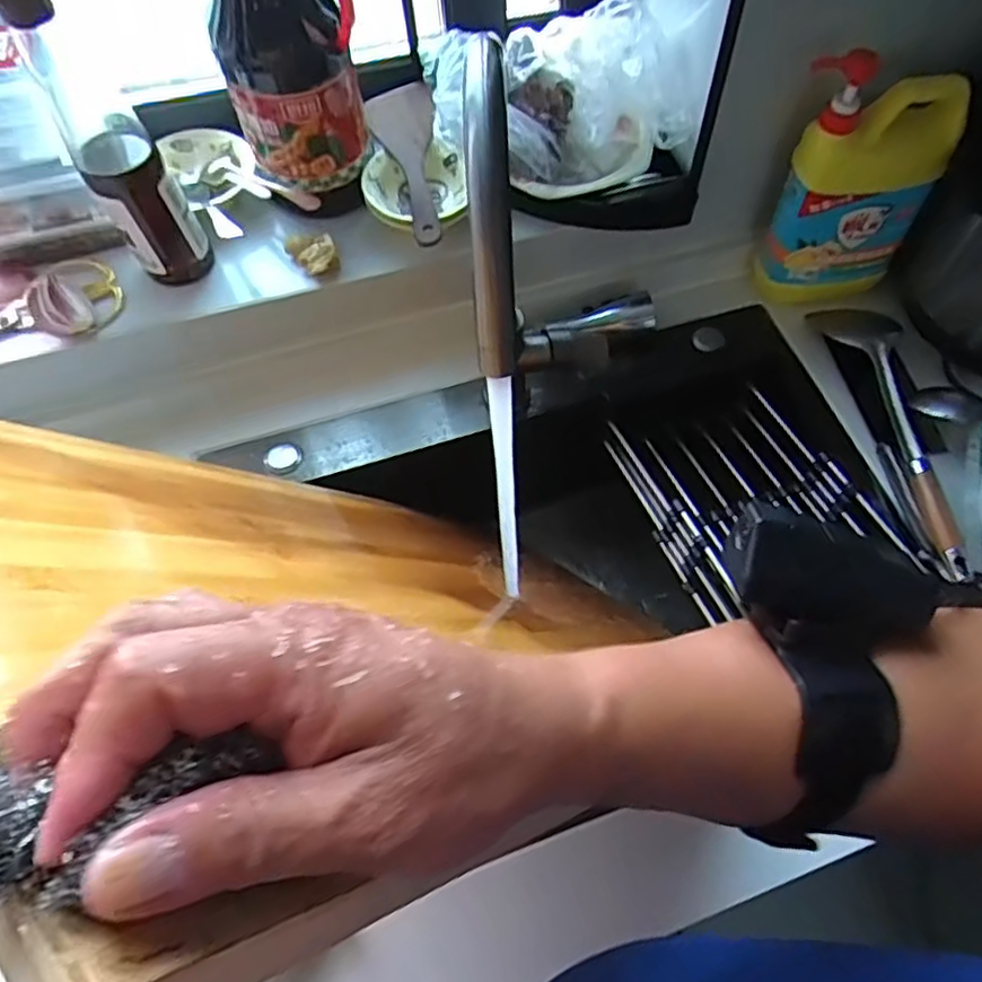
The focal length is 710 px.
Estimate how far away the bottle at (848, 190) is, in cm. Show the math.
Edges: (870, 49), (794, 303)
True size ≈ 25.8 cm
Size in pixels = √((870 - 794)² + (303 - 49)²) = 265 px
Depth = focal length · true size / size in pixels = 710 · 25.8 / 265 = 69.1 cm
